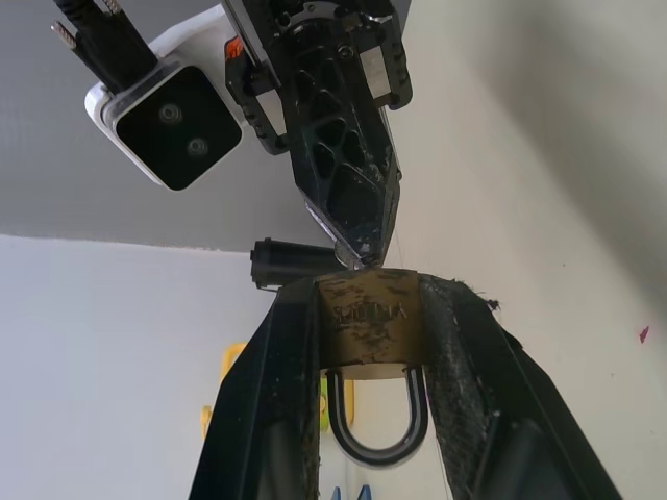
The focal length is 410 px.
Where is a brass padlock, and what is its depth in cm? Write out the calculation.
Location: (371, 333)
Endpoints: (371, 270), (376, 466)
Size in the image = sqrt((376 - 371)^2 + (466 - 270)^2) = 196 px
True size: about 4.3 cm
Distance from the camera = focal length * true size / size in the image = 410 * 4.3 / 196 = 9.0 cm
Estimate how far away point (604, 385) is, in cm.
17.0
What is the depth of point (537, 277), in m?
0.22
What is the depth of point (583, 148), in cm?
19.2
